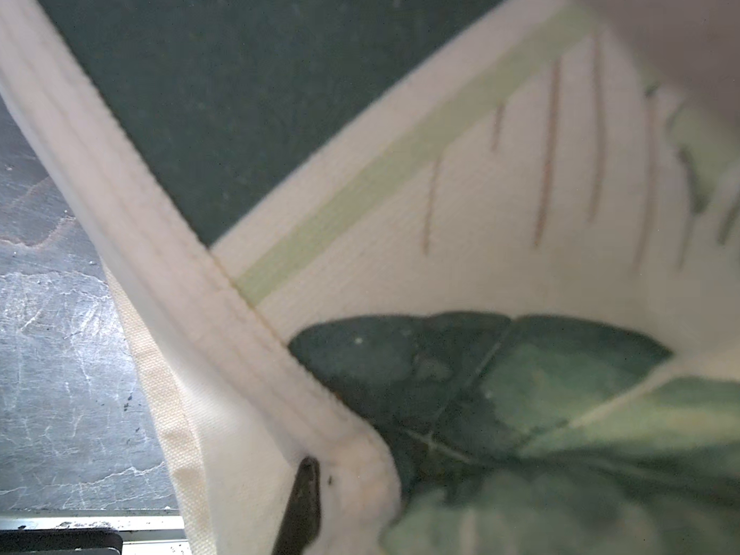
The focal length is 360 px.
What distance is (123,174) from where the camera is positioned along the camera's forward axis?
0.061 metres

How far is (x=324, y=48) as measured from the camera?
62 millimetres

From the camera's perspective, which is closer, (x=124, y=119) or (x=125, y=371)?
(x=124, y=119)

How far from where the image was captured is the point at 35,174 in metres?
0.142

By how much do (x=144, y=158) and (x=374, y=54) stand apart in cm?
4.5

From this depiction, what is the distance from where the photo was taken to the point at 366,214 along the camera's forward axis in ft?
0.213

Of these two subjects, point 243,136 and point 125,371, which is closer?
point 243,136

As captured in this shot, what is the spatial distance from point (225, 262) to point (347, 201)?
0.025 meters

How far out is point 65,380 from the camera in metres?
0.166

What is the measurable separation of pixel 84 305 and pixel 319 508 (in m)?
0.166

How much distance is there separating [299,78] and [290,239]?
0.087 ft

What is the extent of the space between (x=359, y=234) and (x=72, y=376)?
194 millimetres

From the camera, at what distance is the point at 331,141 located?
6.3 centimetres

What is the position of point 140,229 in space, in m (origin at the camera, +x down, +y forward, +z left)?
(-0.008, 0.062, 0.043)

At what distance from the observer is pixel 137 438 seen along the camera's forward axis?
0.635 feet

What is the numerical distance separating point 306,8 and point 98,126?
4.3cm

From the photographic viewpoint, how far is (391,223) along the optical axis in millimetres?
66

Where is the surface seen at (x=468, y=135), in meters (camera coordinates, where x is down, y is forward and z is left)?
(-0.023, 0.064, -0.016)

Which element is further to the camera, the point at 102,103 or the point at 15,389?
the point at 15,389

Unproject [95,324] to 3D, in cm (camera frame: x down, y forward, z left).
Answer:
(2.3, 16.8, 14.3)

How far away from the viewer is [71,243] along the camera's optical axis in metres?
0.155
